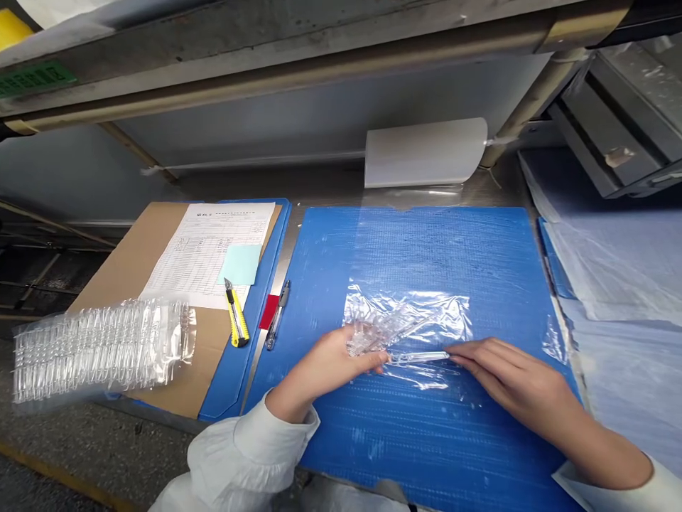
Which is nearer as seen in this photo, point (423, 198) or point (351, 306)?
point (351, 306)

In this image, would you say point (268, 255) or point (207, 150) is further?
point (207, 150)

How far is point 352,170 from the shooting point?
20.88 inches

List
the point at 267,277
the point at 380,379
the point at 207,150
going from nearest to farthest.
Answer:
1. the point at 380,379
2. the point at 267,277
3. the point at 207,150

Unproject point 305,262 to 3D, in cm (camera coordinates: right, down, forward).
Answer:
(-6.3, 1.5, 38.6)

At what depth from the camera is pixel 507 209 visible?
0.423m

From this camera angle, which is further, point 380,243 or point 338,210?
point 338,210

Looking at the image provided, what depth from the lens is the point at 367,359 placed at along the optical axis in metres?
0.245

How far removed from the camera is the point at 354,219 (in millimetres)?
424

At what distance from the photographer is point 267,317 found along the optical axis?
34.1 centimetres

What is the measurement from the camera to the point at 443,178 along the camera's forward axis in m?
0.398

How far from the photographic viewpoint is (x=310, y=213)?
0.444 m

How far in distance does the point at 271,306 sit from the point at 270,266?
3.58 inches

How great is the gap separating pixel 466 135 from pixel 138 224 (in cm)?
68.6

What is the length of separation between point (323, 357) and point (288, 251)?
0.789 feet

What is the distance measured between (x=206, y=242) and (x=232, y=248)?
68 millimetres

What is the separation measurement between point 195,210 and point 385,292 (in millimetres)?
462

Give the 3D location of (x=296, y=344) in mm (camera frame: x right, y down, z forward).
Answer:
(-64, 170, 315)

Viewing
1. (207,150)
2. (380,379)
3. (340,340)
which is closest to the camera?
(340,340)

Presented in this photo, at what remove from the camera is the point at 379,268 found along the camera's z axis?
1.225 feet

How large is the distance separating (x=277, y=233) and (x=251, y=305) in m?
0.184

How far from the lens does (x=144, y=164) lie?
0.476m

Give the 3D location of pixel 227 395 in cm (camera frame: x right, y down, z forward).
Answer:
(-15.5, 25.5, 28.2)
